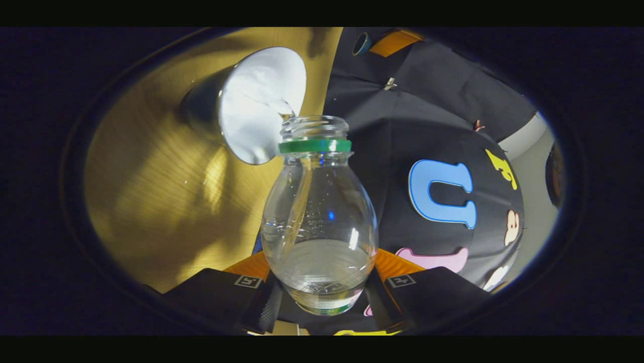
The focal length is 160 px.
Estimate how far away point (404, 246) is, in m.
0.386
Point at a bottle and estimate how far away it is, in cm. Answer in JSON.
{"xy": [318, 231], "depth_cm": 7.1}
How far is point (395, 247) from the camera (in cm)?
38.8
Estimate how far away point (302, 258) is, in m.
0.072
